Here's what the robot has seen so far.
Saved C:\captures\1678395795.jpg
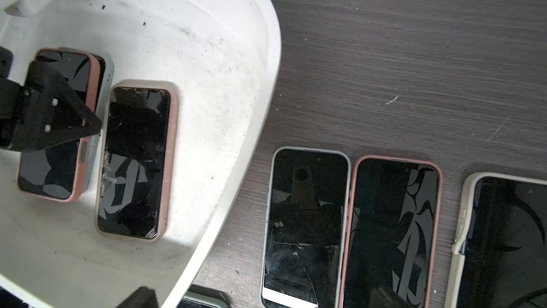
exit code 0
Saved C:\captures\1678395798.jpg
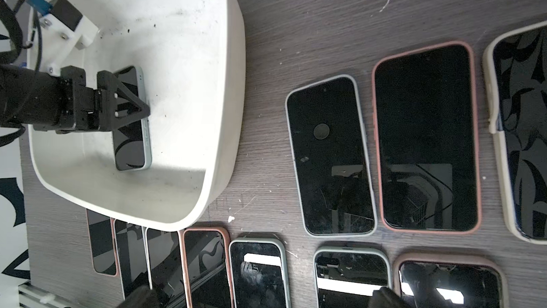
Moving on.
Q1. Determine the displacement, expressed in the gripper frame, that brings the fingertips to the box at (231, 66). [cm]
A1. 3.8 cm left, 7.0 cm up, 16.4 cm forward.

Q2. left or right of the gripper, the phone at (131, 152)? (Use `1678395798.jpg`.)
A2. Left.

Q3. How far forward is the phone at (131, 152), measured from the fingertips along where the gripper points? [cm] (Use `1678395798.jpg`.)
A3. 26.7 cm.

